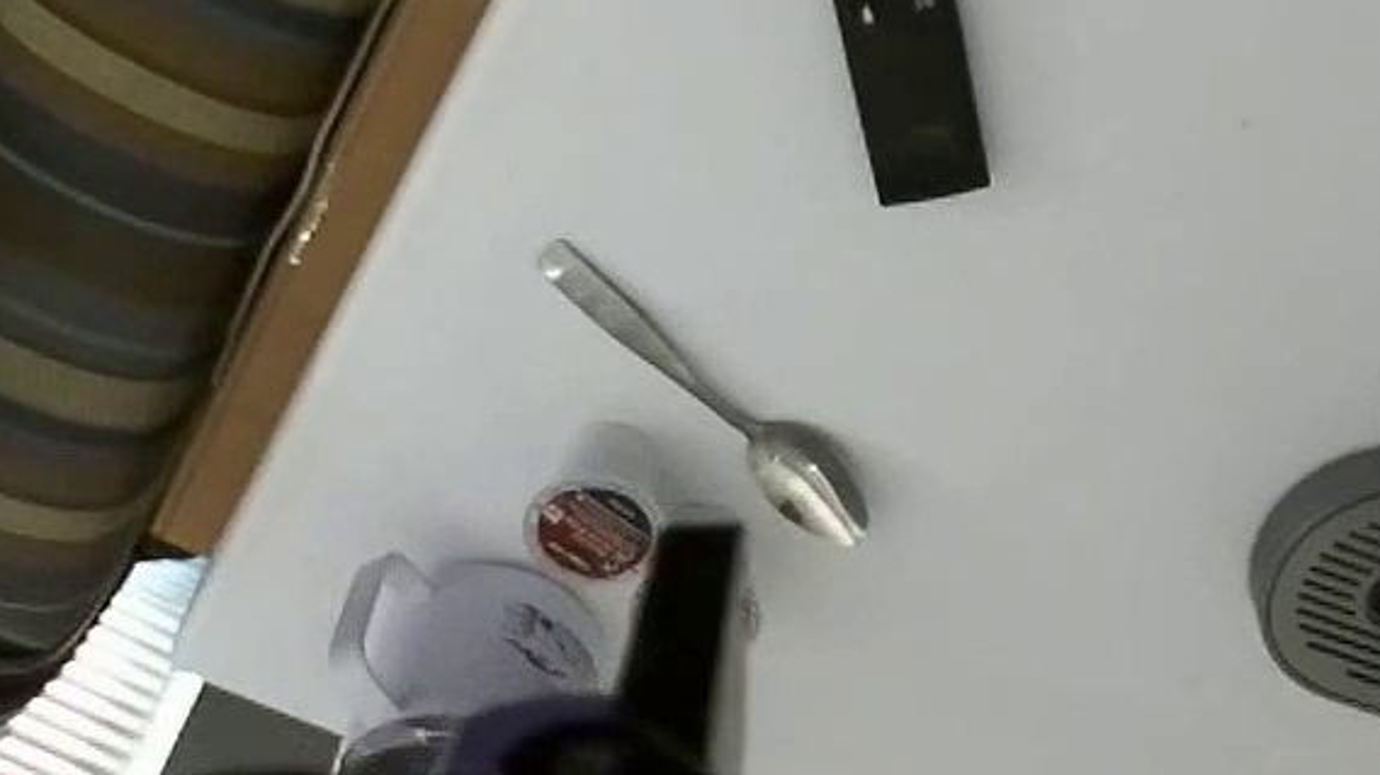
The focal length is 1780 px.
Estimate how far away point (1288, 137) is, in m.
0.614
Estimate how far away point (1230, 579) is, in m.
0.718
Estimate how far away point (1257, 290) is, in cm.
64.6
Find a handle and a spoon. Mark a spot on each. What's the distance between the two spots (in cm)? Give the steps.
Handle: pixel (572, 273), depth ≈ 62.3 cm
Spoon: pixel (798, 467), depth ≈ 65.1 cm
Difference in the image plane ≈ 10.4 cm
Depth difference = 65.1 − 62.3 = 2.8 cm
Straight-line distance = √(difference in the image plane² + depth difference²) = √(10.4² + 2.8²) = 10.8 cm
